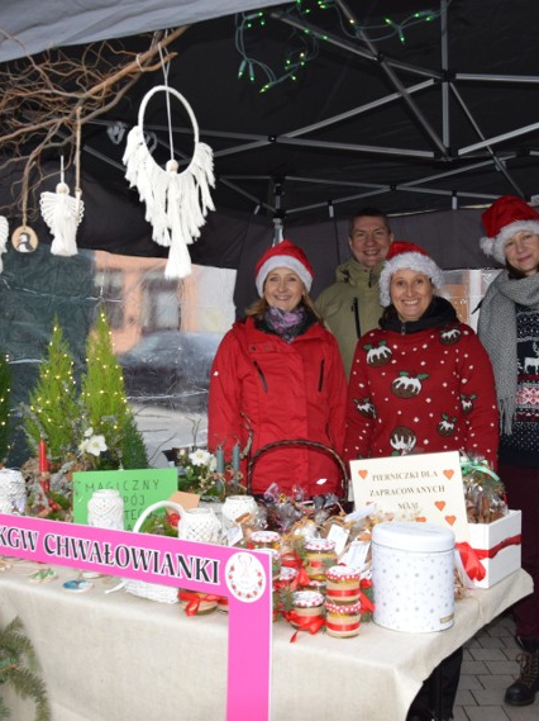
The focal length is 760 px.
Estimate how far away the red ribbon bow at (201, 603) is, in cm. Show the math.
Edge pixels: (178, 595), (220, 602)
Physical size ≈ 9.6 cm
Size in the image = √((220 − 178)² + (602 − 595)²) = 43 px
Distance = focal length × physical size ÷ size in the image = 760 × 9.6 ÷ 43 = 169.7 cm
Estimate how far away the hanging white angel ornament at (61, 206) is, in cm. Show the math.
Edge pixels: (60, 164), (78, 252)
Physical size ≈ 27.0 cm
Size in the image = √((78 − 60)² + (252 − 164)²) = 90 px
Distance = focal length × physical size ÷ size in the image = 760 × 27.0 ÷ 90 = 228.0 cm
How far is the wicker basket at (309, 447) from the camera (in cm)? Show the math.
Edge pixels: (245, 467), (346, 466)
Physical size ≈ 28.2 cm
Size in the image = √((346 − 245)² + (467 − 466)²) = 101 px
Distance = focal length × physical size ÷ size in the image = 760 × 28.2 ÷ 101 = 212.2 cm
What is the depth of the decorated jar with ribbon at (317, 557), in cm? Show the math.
Edge pixels: (319, 537), (319, 581)
Physical size ≈ 9.8 cm
Size in the image = 581 − 537 = 44 px
Distance = focal length × physical size ÷ size in the image = 760 × 9.8 ÷ 44 = 169.3 cm
